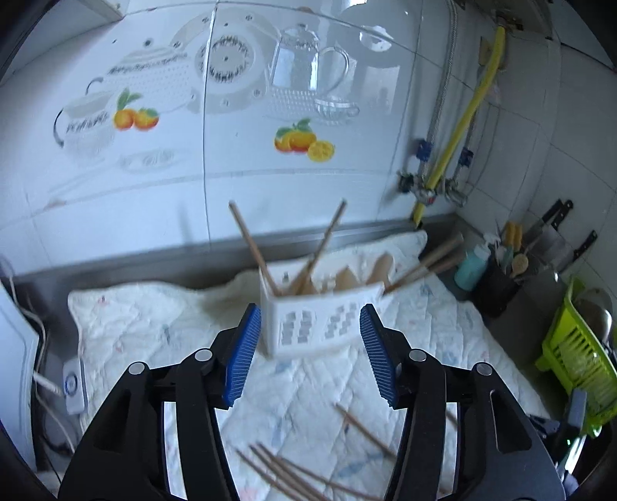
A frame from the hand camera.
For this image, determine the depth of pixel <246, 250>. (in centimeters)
37 centimeters

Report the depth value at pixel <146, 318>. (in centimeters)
32 centimeters

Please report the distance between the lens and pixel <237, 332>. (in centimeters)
10 centimeters

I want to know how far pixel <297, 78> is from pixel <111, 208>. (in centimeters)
32 centimeters

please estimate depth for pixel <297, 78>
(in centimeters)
26 centimeters

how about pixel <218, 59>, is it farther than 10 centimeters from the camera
yep

